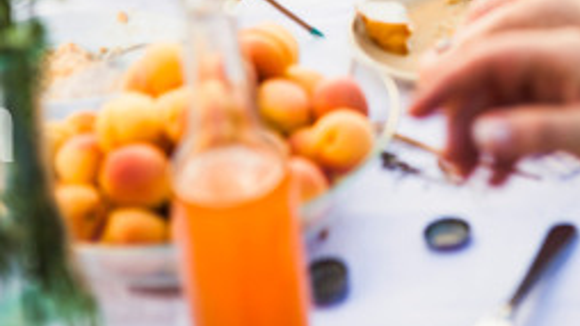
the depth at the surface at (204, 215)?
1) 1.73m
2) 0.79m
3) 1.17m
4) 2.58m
3
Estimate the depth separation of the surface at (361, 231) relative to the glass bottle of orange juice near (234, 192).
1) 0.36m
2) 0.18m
2
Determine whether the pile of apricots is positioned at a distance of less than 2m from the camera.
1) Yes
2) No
1
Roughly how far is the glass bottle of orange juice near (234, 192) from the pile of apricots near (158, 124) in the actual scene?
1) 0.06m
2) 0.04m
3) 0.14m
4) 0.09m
3
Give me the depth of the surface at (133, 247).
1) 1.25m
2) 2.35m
1
